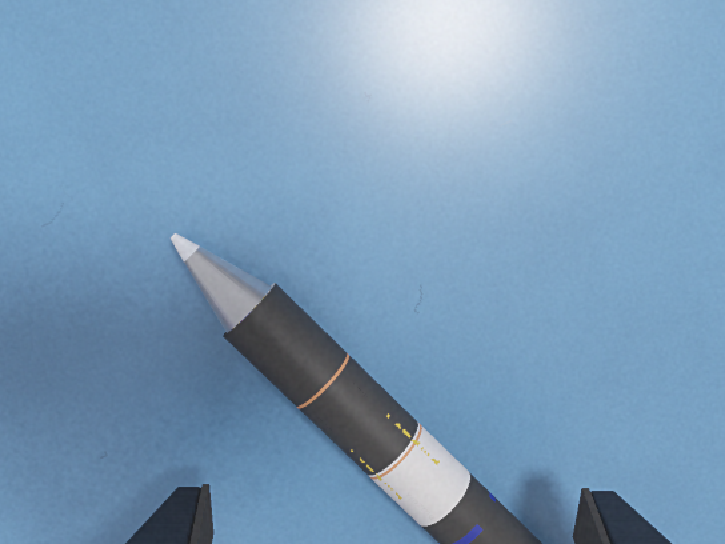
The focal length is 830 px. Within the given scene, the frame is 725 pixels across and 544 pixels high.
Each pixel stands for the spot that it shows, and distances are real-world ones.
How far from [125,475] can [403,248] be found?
73 mm

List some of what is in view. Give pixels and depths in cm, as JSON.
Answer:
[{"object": "marker", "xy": [379, 434], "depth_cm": 15.3}]

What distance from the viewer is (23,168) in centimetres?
15.6

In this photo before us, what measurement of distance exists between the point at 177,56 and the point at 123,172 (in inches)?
0.96

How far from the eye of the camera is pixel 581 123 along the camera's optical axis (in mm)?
161

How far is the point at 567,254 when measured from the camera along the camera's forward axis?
16.5 centimetres

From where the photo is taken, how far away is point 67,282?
0.160m

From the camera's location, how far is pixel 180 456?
166mm

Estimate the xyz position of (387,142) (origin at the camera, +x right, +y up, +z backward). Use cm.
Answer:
(0.5, 2.5, -16.0)

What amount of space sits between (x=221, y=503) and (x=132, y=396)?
0.094 ft

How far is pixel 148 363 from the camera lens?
0.535 ft

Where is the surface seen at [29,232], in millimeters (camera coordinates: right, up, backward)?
(-65, 8, -158)

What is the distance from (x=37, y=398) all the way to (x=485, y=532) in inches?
3.60

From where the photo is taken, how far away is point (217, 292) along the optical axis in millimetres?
150

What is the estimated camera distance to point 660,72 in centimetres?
16.1
